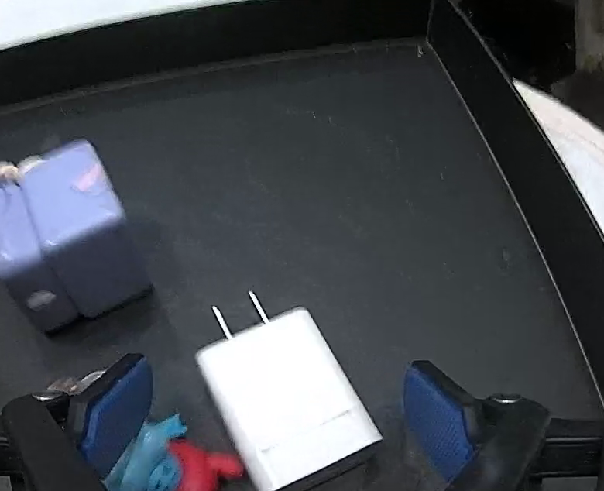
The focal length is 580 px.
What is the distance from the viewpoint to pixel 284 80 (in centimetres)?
25.0

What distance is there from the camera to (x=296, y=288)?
19.0 centimetres

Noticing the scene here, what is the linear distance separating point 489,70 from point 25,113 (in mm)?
206

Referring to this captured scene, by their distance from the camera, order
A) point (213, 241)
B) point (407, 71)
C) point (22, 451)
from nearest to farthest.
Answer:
point (22, 451) < point (213, 241) < point (407, 71)

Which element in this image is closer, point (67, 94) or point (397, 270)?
point (397, 270)

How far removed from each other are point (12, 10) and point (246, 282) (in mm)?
270

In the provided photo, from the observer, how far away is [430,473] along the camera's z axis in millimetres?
152

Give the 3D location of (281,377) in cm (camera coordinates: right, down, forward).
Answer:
(-0.5, 3.5, 15.2)

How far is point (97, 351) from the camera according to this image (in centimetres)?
17.6

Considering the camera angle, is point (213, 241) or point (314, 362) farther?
point (213, 241)

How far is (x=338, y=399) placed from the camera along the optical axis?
0.147 m

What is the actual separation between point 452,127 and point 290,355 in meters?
0.129

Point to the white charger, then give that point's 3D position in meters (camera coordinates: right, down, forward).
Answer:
[288,406], at (-0.003, 0.042, 0.147)

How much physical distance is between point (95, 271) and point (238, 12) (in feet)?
0.448

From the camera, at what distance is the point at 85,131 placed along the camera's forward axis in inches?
9.26

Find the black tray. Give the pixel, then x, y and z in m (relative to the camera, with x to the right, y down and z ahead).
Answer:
[526,127], at (0.082, -0.042, 0.196)

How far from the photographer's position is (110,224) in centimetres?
15.7

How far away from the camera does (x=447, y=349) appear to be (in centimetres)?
17.5

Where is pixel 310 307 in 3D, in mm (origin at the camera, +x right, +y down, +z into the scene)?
(3, 20, 185)
